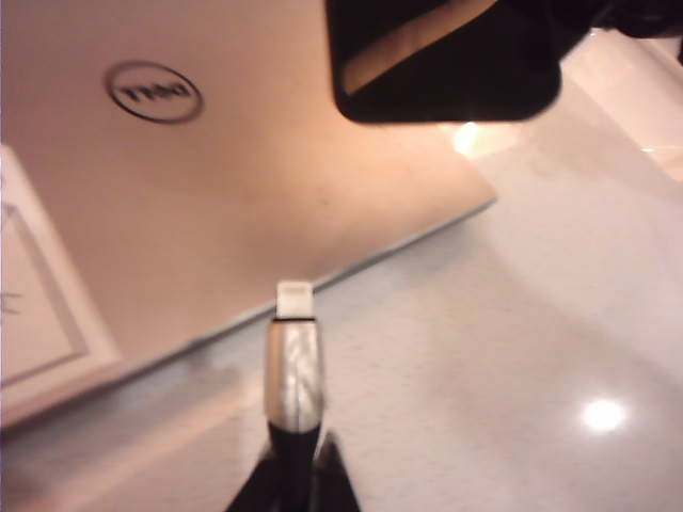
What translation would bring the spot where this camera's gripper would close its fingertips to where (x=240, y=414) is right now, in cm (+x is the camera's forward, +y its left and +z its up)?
(7.5, 2.9, -1.7)

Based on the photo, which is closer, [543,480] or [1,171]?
[1,171]

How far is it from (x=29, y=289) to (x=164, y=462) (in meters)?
0.066

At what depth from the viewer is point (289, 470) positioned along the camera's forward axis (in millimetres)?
84

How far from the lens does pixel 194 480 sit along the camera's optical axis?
5.97 inches

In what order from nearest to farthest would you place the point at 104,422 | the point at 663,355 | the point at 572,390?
the point at 104,422 → the point at 572,390 → the point at 663,355

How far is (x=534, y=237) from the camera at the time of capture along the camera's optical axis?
32.2 centimetres

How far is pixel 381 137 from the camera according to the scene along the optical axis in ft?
0.897

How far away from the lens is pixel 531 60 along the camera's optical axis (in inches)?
6.69

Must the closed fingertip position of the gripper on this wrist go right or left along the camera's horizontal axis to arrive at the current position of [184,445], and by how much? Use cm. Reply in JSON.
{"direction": "left", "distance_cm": 4.4}

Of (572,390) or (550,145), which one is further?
(550,145)

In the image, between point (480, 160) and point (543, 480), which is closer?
point (543, 480)

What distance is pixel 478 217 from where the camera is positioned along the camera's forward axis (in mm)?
306

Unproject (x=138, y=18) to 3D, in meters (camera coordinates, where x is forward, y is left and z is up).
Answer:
(0.240, 0.105, 0.118)

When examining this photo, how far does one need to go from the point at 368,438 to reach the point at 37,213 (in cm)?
14.0

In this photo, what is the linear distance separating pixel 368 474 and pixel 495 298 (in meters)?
0.130

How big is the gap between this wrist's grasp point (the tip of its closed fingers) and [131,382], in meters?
0.077

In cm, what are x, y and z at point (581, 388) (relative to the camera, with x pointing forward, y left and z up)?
(25.5, -12.0, -6.9)

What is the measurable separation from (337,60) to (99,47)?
124 mm

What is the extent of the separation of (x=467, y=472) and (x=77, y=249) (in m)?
0.167

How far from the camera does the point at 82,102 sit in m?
0.194

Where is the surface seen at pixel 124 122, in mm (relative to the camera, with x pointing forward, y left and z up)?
(198, 92, 55)

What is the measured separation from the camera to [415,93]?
162 millimetres

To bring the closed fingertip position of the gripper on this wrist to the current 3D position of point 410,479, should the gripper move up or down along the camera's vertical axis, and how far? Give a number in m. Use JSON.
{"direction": "down", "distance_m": 0.046}

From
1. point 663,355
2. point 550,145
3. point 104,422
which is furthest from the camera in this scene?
point 550,145

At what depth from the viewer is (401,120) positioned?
0.525 feet

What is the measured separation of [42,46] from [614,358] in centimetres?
32.7
